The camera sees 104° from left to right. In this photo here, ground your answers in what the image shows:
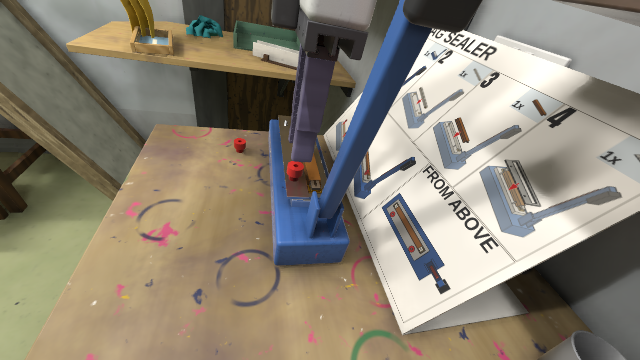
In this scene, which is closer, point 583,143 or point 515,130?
point 583,143

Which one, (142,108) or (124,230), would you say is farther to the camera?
(142,108)

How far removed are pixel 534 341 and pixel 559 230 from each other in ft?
0.614

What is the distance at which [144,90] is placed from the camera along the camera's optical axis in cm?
146.3

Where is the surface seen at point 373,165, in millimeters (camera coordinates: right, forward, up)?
(89, 423, 24)

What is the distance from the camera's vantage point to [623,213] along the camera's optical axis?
0.195 m

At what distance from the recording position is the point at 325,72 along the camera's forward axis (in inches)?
9.18

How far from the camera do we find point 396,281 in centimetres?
31.0

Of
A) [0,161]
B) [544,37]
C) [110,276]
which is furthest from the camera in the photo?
[0,161]

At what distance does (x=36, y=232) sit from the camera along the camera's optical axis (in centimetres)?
119.8

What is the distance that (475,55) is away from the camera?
357 mm

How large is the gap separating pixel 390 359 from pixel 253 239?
0.689 ft

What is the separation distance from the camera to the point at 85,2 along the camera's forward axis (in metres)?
1.173

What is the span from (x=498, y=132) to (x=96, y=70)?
1832mm

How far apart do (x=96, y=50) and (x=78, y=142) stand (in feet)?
2.042

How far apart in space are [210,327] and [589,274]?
480mm

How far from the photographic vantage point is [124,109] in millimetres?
1509

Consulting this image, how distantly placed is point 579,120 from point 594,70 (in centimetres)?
18.5

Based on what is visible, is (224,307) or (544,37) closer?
(224,307)

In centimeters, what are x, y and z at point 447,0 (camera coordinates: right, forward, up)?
(5.5, 11.0, 7.8)

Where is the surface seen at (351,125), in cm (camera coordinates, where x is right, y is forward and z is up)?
(2.5, 19.8, 4.2)

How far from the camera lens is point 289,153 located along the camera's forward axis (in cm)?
39.5

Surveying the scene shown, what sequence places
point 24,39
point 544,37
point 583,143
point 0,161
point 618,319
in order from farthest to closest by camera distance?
point 0,161, point 24,39, point 544,37, point 618,319, point 583,143
